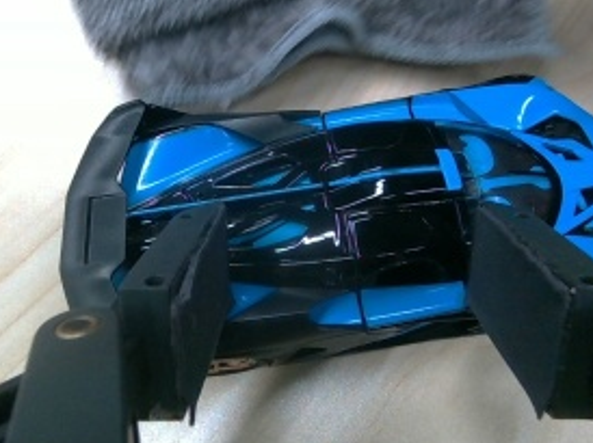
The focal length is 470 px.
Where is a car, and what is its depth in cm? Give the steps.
Pixel: (351, 186)
Edges: (358, 106), (375, 345)
Apparent size = √((375 - 358)² + (345 - 106)²) = 240 px
True size ≈ 6.1 cm
Distance = focal length · true size / apparent size = 470 · 6.1 / 240 = 11.9 cm
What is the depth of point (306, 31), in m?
0.170
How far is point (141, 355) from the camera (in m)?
0.067
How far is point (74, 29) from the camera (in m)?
0.184
